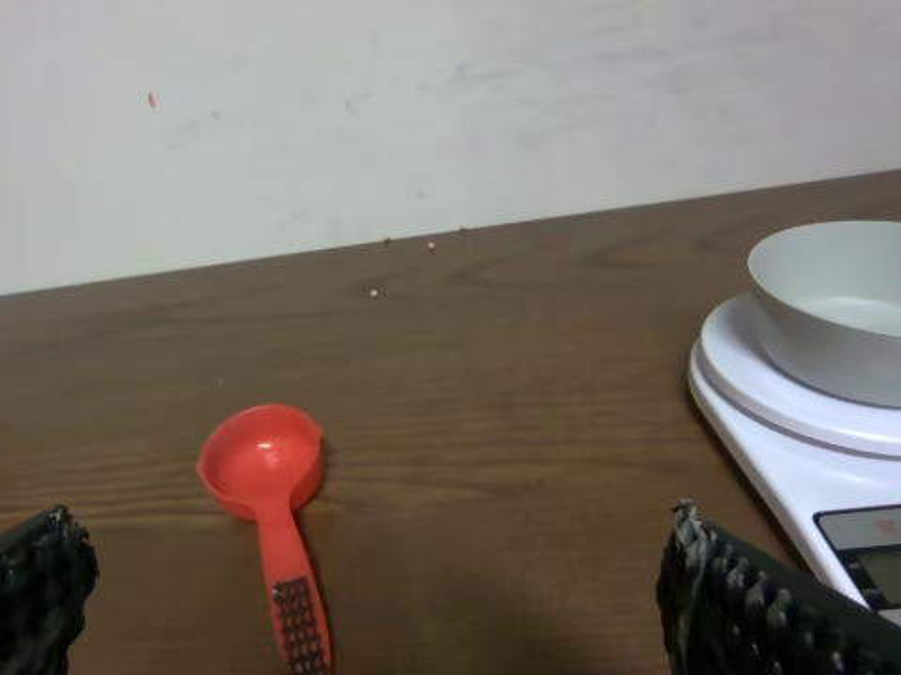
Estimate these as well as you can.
The forward offset of the scale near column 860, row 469 from the gripper's fingertips along the approach axis is 0.140 metres.
The separation between the fingertips and the scoop near column 259, row 452 measures 0.256 metres.
The forward distance from the fingertips along the tool axis to the bowl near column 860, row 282 is 0.239 metres.
The lateral shift required before the jaws line up with the scale is 0.209 metres right.
For the fingers to line up with the bowl, the hand should shift 0.262 metres right.
